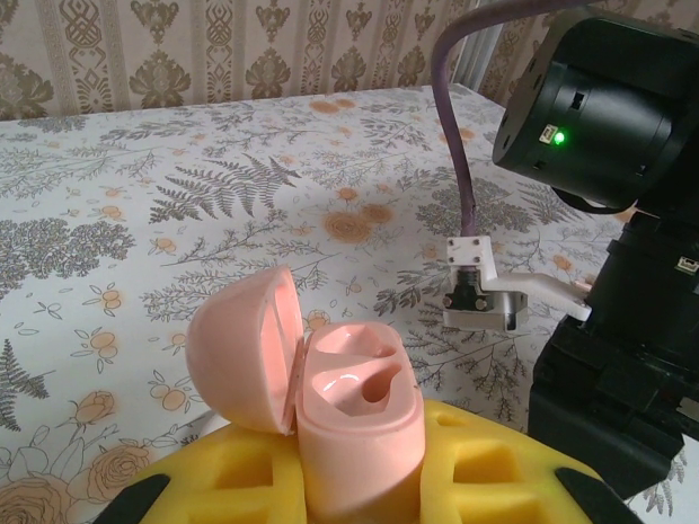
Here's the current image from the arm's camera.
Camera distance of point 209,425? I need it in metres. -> 0.232 m
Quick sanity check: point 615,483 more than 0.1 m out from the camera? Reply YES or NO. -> YES
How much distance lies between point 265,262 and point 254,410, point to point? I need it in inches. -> 11.2 in
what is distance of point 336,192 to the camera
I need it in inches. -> 17.4 in
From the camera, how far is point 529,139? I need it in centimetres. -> 17.6 cm
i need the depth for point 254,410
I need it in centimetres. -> 6.5 cm
